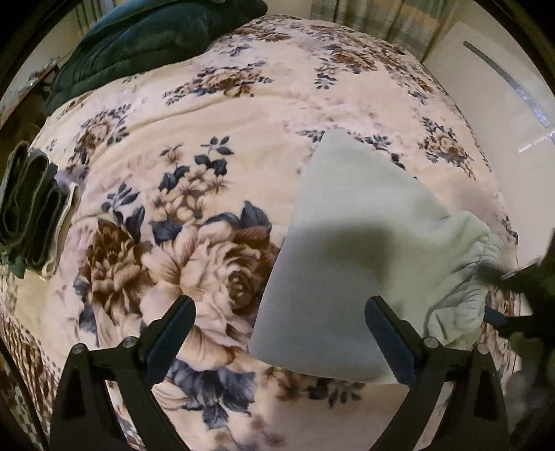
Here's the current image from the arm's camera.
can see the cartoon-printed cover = no
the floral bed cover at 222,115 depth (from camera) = 32.5 cm
